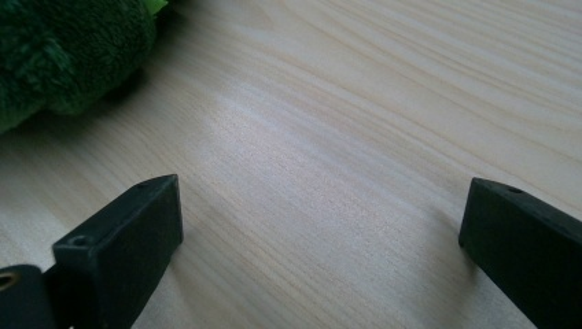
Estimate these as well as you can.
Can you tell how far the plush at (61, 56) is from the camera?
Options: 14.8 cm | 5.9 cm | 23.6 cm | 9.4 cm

9.4 cm

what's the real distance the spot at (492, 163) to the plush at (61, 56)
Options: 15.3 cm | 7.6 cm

15.3 cm

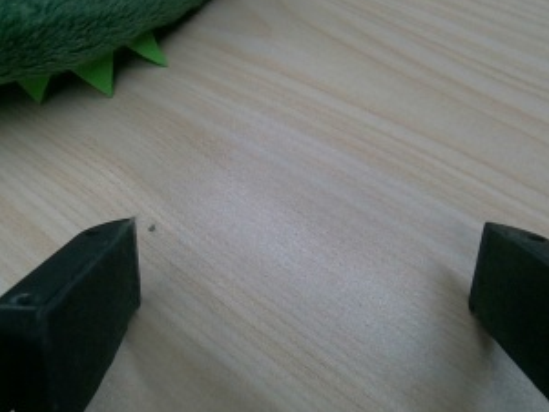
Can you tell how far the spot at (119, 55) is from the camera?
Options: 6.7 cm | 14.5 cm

14.5 cm

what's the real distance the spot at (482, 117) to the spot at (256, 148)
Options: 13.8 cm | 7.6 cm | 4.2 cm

7.6 cm

